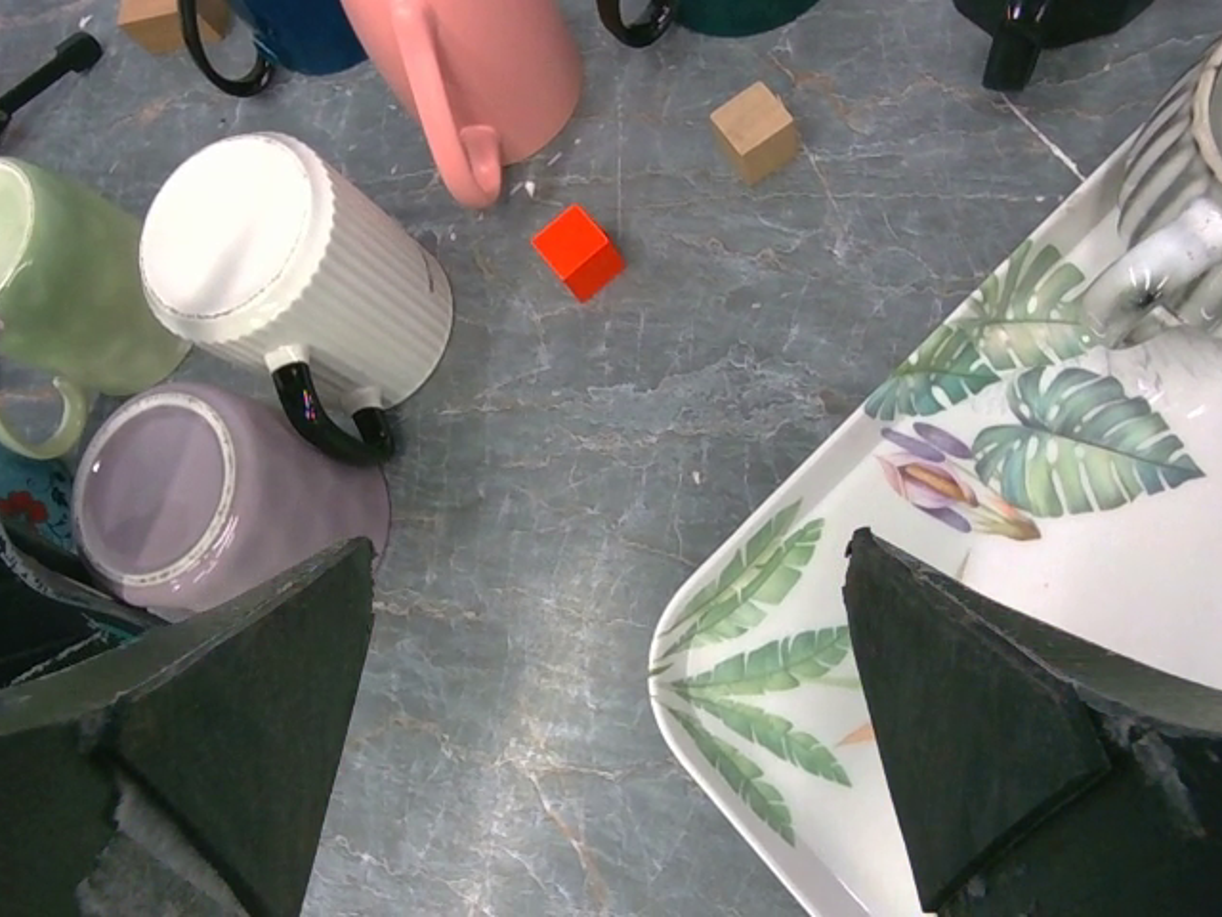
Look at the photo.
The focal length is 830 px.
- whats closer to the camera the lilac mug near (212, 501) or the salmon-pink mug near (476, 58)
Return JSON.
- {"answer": "lilac mug"}
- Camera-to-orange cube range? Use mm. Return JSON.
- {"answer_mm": 338}
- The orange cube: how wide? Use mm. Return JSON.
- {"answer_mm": 33}
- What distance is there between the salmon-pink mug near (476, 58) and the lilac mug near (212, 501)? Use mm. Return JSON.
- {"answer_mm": 198}
